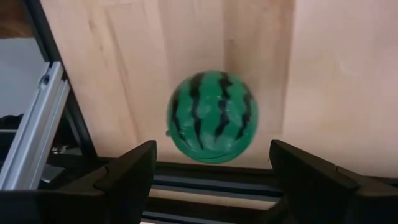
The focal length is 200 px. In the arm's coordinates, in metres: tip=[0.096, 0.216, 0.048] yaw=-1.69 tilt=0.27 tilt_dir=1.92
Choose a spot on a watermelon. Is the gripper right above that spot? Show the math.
Watermelon: pixel (212, 117)
Going straight down, the gripper lands at: (216, 148)
Offset right in the image ≈ -0.004 m
Offset up in the image ≈ 0.017 m
Image right, in the arm's axes = (cos(yaw), sin(yaw)) = (cos(-1.69), sin(-1.69)) = (-0.119, -0.993)
Image up, in the arm's axes = (-sin(yaw), cos(yaw)) = (0.993, -0.119)
Move = offset right * image right + offset up * image up = -0.004 * (-0.119, -0.993) + 0.017 * (0.993, -0.119) = (0.017, 0.002) m
New position = tip + move = (0.096, 0.216) + (0.017, 0.002) = (0.113, 0.218) m
Distance to move = sqrt(0.017^2 + 0.002^2) = 0.017 m
Lined up (within 0.02 m)? 0.017 < 0.02, so yes
